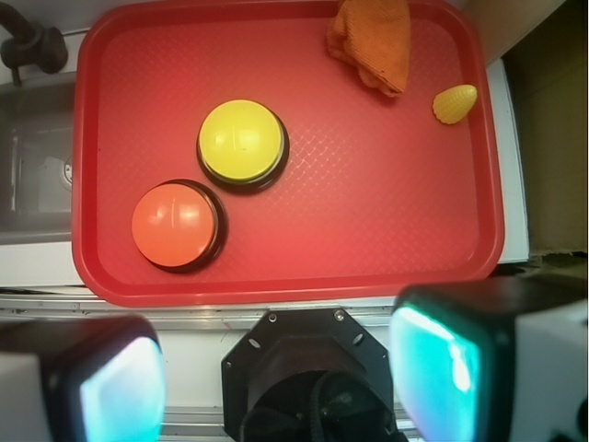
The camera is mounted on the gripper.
I'd like to know the distance between the spot at [396, 267] and the orange cloth at pixel [375, 41].
=> 21.6 cm
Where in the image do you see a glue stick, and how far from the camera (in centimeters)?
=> can't see any glue stick
What is the distance between the camera and the pale-yellow domed button?
=> 26.0 cm
What is the depth value of the spot at [274, 213]?
=> 29.7 cm
